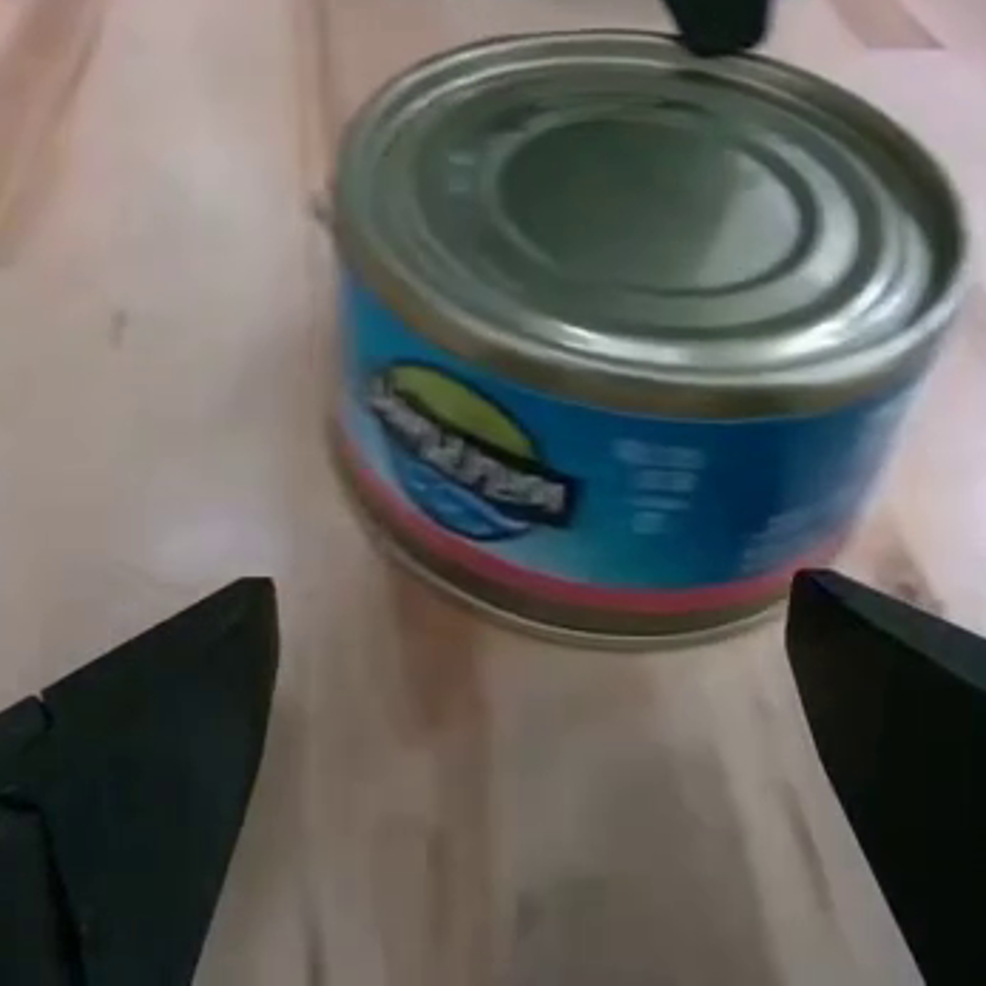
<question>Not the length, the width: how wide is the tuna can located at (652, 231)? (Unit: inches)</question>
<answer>2.5</answer>
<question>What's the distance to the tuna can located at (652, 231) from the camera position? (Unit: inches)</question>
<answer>4.2</answer>
